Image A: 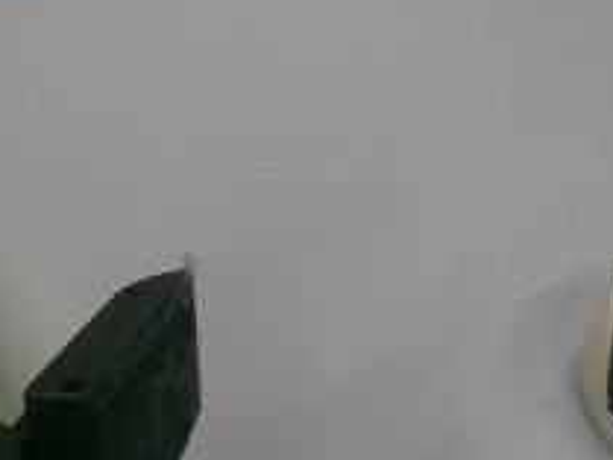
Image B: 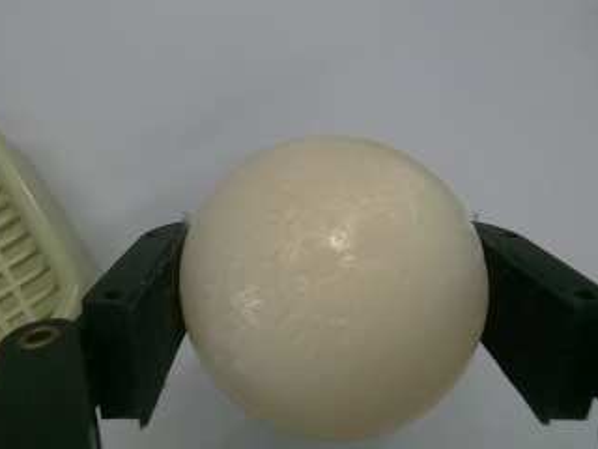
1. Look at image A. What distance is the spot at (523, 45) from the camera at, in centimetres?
Maybe 31.7 centimeters.
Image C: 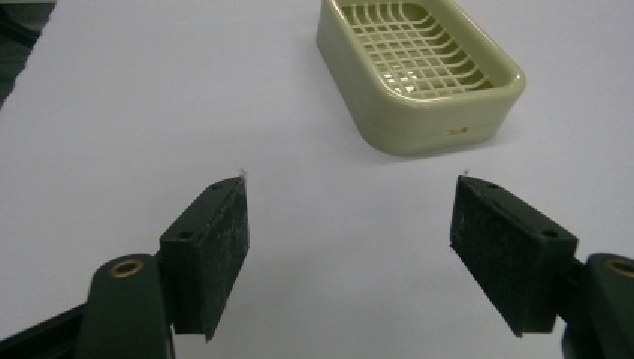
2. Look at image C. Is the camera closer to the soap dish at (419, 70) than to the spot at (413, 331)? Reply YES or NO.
NO.
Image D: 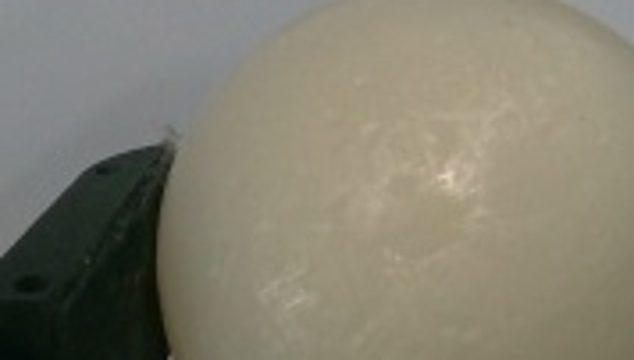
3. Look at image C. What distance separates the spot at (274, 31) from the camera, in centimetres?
Estimated at 22.4 centimeters.
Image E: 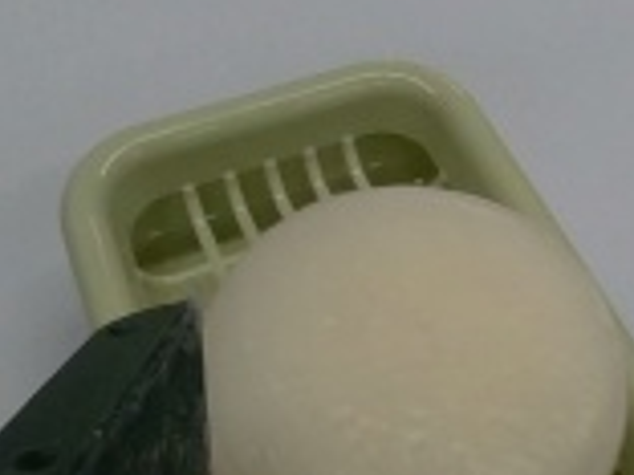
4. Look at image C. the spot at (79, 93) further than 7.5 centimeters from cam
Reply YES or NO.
YES.
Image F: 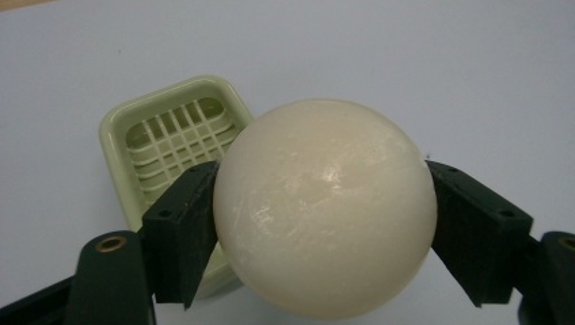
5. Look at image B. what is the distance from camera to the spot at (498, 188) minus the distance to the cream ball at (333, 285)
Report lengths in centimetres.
About 12.7 centimeters.
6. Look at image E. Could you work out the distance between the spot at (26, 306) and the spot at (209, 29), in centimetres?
roughly 9.0 centimeters
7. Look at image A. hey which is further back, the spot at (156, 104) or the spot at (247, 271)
The spot at (156, 104), by depth.
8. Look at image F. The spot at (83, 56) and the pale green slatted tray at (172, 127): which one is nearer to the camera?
The pale green slatted tray at (172, 127) is in front.
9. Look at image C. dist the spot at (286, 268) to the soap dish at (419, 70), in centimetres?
Around 13.1 centimeters.
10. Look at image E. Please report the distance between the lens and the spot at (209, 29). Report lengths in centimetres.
Approximately 24.0 centimeters.
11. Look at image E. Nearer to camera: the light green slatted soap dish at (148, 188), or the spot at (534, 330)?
The spot at (534, 330).
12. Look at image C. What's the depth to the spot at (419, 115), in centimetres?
The camera is 15.2 centimeters from the spot at (419, 115).
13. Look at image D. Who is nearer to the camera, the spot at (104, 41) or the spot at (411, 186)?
Closer: the spot at (411, 186)
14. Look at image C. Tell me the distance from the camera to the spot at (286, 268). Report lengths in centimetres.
The depth is 13.1 centimeters.
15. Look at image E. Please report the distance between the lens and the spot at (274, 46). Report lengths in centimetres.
It's about 23.7 centimeters away.
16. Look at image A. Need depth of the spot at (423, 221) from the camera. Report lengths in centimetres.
Estimated at 23.6 centimeters.
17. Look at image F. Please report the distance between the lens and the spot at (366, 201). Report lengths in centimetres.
It's roughly 7.2 centimeters from the lens.
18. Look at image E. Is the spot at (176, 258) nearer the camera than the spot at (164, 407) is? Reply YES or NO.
NO.
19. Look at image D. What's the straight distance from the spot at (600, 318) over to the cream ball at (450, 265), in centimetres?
Straight line: 1.5 centimeters.
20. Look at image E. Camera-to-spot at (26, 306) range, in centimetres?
Roughly 19.3 centimeters.
